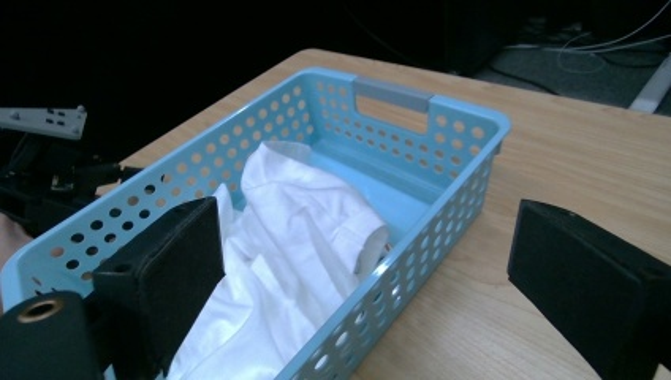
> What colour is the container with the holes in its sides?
Light blue
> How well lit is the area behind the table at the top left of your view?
Very dark
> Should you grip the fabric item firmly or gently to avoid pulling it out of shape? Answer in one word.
Gently
> What's the range from the camera to the basket at 443,119 in cm? Just the number.
26.0
> Measure how far the basket at 443,119 and the spot at 424,198 are from each other. (Unit: cm) Just the number.
7.3
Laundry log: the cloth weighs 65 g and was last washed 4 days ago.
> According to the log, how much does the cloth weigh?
65 g
> So how far away from us is the spot at 377,300 in this picture in cm? Just the number.
18.9
> Which object has the greater depth, the spot at 521,149 or the spot at 417,83?
spot at 417,83
